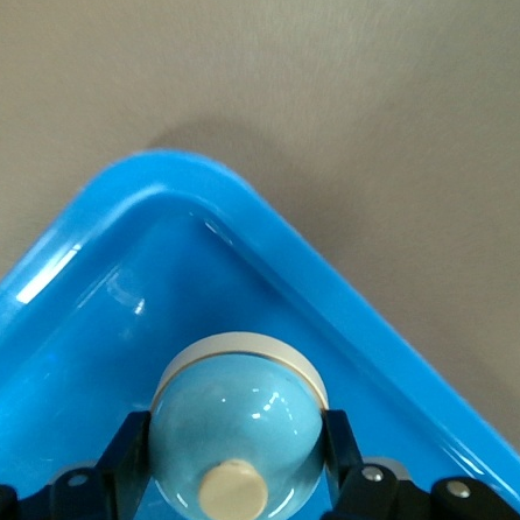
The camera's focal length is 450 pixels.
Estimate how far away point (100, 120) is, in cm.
16.6
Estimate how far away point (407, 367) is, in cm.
16.2
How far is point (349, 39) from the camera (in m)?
0.160
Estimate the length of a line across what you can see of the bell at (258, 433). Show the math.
Physical span: about 5.4 cm
Opposite edges: (150, 427), (321, 437)
Span in the image = sqrt((321 - 150)^2 + (437 - 427)^2) = 171 px
